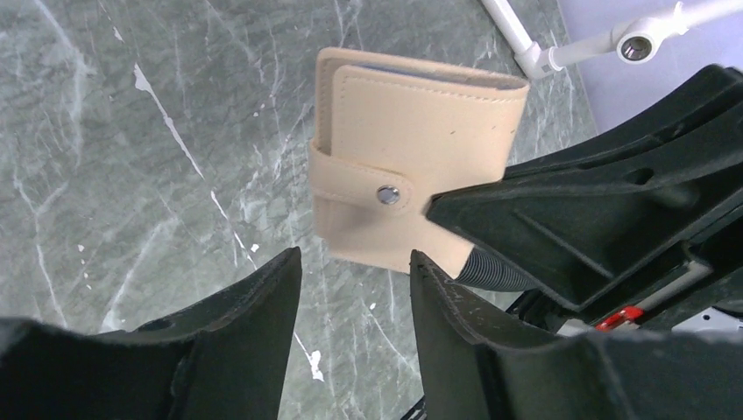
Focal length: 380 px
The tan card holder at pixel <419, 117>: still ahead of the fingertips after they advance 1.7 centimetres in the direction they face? yes
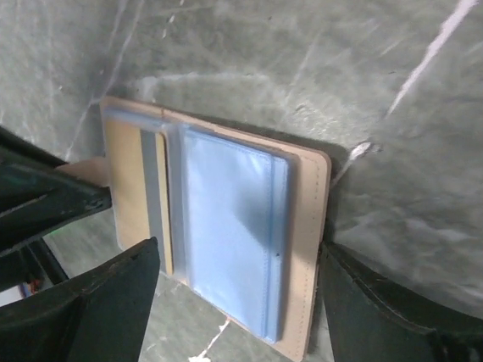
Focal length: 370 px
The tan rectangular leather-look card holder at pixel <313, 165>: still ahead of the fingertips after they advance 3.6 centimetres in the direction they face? no
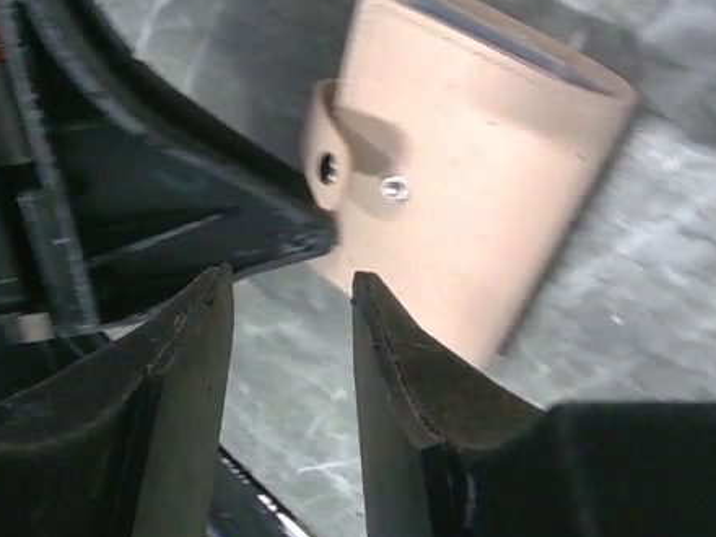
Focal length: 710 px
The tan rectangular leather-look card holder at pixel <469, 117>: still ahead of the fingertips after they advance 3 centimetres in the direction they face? yes
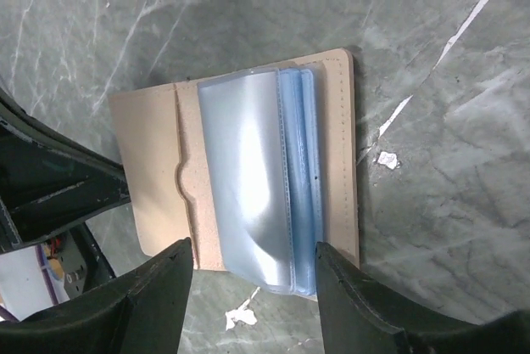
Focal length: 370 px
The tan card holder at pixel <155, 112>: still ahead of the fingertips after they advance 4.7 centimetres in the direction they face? yes
